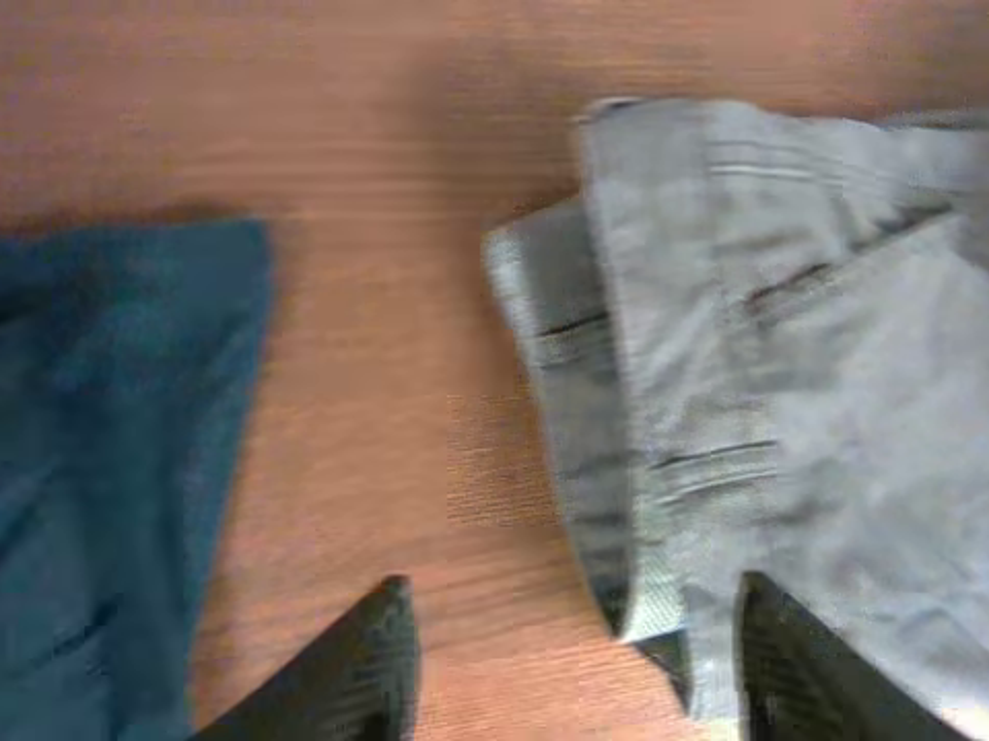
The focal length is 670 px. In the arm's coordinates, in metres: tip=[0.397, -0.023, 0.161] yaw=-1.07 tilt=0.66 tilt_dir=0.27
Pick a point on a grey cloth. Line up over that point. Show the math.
Grey cloth: pixel (874, 328)
Going straight down, the gripper lands at: (502, 535)
Gap right in the image ≈ 0.162 m
Gap up in the image ≈ 0.089 m
Image right, in the arm's axes = (cos(yaw), sin(yaw)) = (cos(-1.07), sin(-1.07)) = (0.480, -0.877)
Image up, in the arm's axes = (-sin(yaw), cos(yaw)) = (0.877, 0.480)
Move = gap right * image right + gap up * image up = 0.162 * (0.480, -0.877) + 0.089 * (0.877, 0.480) = (0.156, -0.099) m
Target = tip + move = (0.397, -0.023) + (0.156, -0.099) = (0.553, -0.122) m
Distance to move = sqrt(0.156^2 + (-0.099)^2) = 0.185 m
Lined up to begin with (within 0.02 m)? 0.185 >= 0.02, so no
